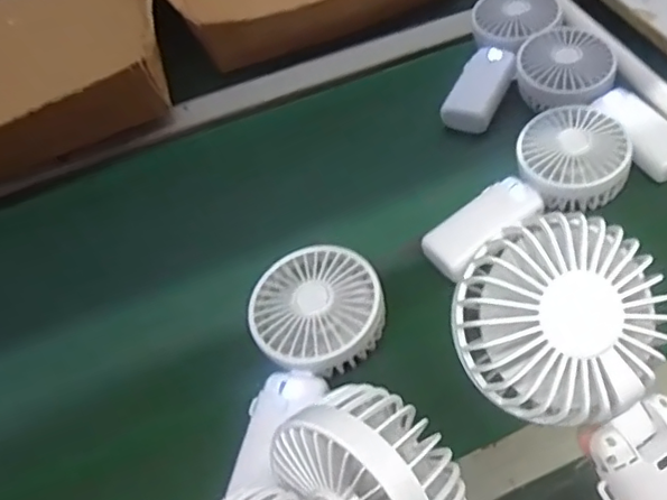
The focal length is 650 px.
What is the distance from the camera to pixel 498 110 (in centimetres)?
56.9

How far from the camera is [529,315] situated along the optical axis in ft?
0.80

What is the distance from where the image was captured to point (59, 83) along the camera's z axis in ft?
2.09

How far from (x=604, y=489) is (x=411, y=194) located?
33.6cm

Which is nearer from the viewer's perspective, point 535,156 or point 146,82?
point 535,156

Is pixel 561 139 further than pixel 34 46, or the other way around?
pixel 34 46

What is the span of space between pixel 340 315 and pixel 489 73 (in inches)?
10.91

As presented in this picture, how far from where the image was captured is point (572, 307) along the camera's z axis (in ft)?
0.79

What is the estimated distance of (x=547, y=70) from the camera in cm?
53.7

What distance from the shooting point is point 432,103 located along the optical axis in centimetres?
63.4

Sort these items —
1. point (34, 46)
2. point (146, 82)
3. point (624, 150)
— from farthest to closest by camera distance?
point (34, 46) → point (146, 82) → point (624, 150)

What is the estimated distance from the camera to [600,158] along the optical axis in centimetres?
46.1

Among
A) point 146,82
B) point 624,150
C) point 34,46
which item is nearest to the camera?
point 624,150

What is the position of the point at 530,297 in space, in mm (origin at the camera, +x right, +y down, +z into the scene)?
(77, 19, 244)

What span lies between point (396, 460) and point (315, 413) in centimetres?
4.1

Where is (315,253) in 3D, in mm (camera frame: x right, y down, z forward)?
(-10, 3, 467)

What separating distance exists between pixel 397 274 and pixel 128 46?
0.34 meters

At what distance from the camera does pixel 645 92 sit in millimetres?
518

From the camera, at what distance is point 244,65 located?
0.68m

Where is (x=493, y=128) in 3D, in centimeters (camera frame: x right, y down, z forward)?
(14.4, -10.8, 55.8)

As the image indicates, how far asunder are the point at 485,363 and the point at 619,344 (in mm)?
54

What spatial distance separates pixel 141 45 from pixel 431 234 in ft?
1.09
